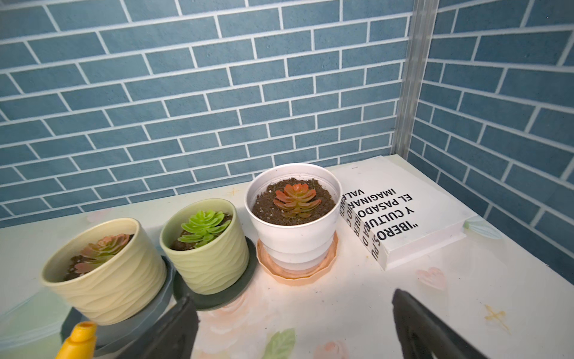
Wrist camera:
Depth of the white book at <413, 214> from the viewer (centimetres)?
approx. 33.3 cm
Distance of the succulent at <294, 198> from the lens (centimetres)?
approx. 28.6 cm
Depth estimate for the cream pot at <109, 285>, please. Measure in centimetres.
approx. 24.9 cm
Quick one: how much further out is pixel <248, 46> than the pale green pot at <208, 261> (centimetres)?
approx. 16.8 cm
